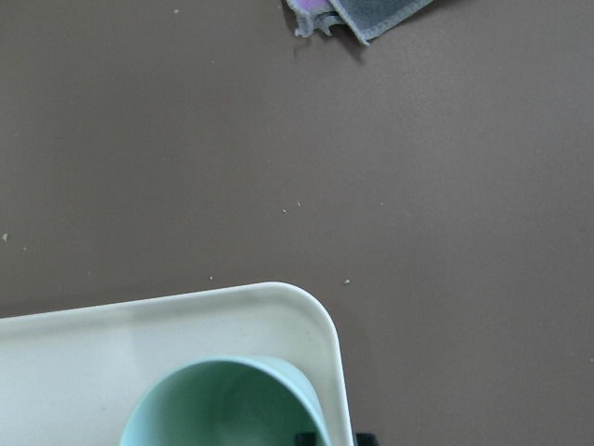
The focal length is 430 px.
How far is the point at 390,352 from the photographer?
0.748ft

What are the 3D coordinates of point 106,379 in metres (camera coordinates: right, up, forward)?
(-0.105, -0.086, 0.239)

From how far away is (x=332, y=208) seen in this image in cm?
24.5

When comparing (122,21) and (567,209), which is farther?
(122,21)

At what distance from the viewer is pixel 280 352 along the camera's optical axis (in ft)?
0.762

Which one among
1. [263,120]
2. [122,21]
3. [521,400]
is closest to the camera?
[521,400]

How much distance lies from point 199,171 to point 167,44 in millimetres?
88

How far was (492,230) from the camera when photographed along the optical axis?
234mm

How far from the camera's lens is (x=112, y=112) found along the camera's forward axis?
0.886 ft

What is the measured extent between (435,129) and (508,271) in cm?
8.8

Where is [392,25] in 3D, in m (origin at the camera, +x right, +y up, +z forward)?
(0.057, 0.118, 0.259)

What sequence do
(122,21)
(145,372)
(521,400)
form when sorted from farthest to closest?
1. (122,21)
2. (145,372)
3. (521,400)

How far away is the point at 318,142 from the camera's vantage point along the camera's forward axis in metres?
0.253

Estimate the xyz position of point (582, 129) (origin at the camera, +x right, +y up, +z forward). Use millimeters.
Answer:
(158, 52, 238)

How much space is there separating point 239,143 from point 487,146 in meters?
0.142

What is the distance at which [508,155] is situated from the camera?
24.0 centimetres

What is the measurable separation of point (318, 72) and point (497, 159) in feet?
0.376

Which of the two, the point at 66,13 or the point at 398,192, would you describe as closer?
the point at 398,192

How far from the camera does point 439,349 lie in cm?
22.6

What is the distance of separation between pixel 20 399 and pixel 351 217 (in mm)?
213

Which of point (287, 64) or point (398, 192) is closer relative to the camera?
point (398, 192)

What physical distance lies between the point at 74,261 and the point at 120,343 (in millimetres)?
57

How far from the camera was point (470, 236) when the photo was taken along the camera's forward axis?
234mm
